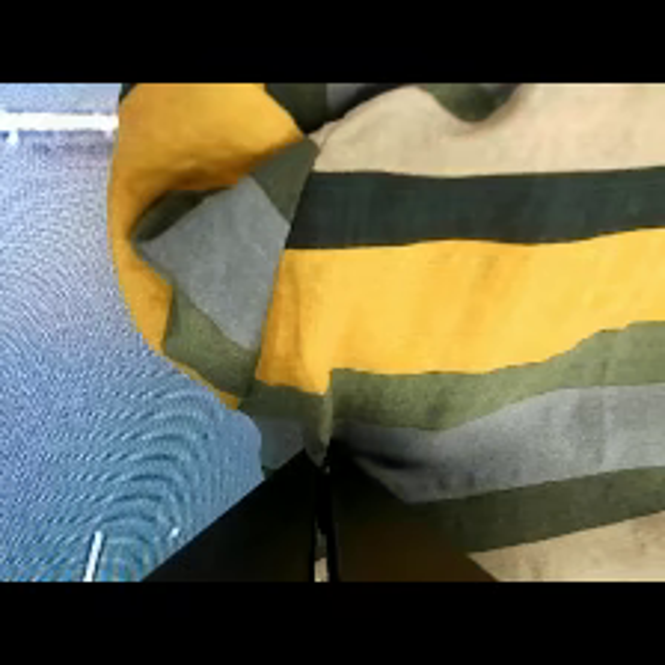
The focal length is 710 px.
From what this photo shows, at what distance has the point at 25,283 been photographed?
16.5 cm

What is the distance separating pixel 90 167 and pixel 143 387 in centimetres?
5.9

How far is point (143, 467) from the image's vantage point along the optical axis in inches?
7.78

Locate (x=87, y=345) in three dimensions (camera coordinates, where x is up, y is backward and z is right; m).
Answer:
(0.000, -0.178, -0.056)

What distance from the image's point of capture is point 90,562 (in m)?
0.198

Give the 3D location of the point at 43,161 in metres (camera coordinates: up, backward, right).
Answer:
(0.041, -0.159, -0.060)

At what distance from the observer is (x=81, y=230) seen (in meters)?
0.168

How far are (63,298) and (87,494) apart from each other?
0.055 metres

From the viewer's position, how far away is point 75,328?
0.175 meters

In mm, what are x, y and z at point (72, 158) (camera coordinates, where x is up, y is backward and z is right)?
(42, -162, -54)

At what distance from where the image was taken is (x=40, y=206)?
161mm

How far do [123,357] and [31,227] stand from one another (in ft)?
0.132

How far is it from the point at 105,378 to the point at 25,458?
2.8cm

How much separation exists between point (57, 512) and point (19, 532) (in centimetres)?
1.0

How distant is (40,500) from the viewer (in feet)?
0.605

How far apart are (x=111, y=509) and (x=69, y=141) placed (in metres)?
0.098

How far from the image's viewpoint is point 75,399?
181 mm

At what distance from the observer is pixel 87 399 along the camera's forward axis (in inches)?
7.18
